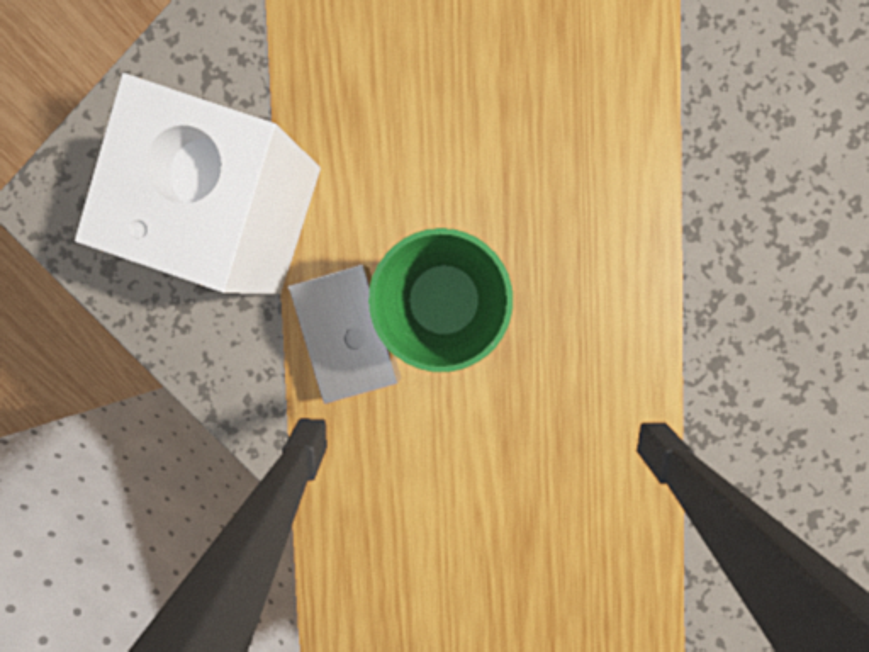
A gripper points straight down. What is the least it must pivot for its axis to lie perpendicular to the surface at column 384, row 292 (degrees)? 82°.
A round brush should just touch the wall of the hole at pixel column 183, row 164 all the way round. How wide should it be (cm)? 3.7cm.
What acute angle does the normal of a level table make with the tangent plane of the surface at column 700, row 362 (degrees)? 90°.
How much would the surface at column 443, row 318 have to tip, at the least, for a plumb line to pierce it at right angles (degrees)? 0°.
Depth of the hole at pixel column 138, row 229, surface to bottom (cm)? 0.4cm.
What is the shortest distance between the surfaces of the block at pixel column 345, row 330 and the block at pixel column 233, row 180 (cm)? 1.1cm.
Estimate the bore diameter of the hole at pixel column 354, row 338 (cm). 1.3cm.
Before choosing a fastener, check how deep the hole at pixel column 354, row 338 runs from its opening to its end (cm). 0.5cm.
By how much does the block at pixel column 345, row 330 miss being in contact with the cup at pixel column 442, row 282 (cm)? 1.3cm.
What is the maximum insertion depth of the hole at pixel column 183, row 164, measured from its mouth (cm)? 2.1cm.
